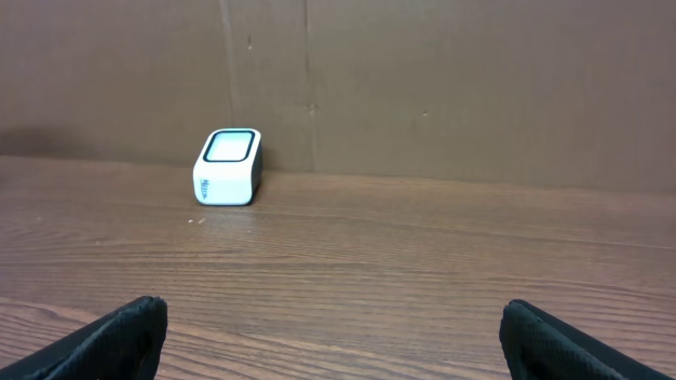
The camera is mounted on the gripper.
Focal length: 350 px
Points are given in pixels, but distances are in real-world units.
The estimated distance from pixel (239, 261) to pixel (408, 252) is 0.202 m.
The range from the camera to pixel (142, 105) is 0.667 m.
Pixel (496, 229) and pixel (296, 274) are 0.270 m apart.
